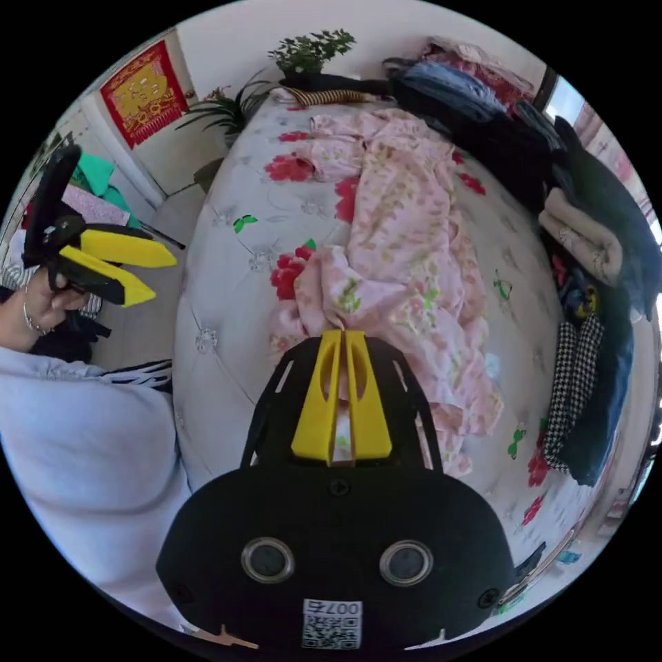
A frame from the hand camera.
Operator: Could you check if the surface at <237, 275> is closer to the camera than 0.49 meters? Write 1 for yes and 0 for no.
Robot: 1
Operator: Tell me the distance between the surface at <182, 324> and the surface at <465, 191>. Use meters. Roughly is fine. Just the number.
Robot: 0.61
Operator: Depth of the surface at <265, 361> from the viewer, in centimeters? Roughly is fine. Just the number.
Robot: 21
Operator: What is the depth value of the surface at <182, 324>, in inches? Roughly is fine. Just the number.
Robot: 9
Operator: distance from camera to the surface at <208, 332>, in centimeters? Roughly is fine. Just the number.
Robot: 22
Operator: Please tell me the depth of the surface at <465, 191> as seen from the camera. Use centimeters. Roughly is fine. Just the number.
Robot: 31
